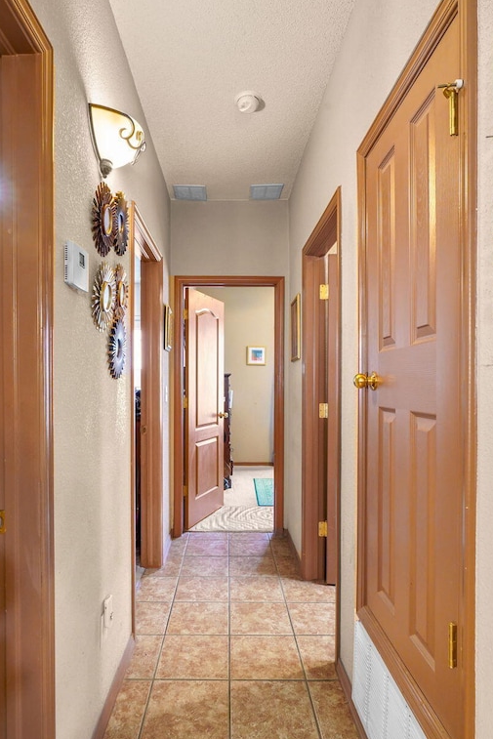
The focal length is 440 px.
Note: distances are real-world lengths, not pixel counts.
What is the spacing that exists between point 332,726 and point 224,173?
309 centimetres

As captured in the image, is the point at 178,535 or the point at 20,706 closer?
the point at 20,706

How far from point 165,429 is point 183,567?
95 cm

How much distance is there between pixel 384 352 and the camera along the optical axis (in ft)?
4.65

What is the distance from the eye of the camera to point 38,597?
102 centimetres

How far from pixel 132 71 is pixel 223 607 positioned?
2705mm

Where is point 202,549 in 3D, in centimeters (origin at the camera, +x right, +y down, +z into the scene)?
(-33, 134, 321)

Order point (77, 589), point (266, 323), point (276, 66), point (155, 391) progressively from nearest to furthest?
point (77, 589), point (276, 66), point (155, 391), point (266, 323)

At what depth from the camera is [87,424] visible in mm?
1394

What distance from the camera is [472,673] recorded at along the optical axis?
0.84 m

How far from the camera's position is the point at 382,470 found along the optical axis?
4.63 feet

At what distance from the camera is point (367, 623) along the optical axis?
145cm

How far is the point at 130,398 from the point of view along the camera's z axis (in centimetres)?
200

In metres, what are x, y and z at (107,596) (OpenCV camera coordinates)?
(-0.51, 0.85, 1.57)

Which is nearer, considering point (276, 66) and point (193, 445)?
point (276, 66)

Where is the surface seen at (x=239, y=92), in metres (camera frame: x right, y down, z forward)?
(-0.04, -1.35, 2.29)

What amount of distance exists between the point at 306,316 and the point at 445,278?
1794 millimetres

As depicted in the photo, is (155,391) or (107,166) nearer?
(107,166)

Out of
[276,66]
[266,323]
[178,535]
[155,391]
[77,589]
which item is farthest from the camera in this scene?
[266,323]

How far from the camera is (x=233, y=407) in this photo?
6.76 m

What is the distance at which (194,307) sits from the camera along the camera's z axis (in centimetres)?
375

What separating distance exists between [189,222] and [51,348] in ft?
8.83

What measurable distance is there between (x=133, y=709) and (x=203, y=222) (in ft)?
10.3
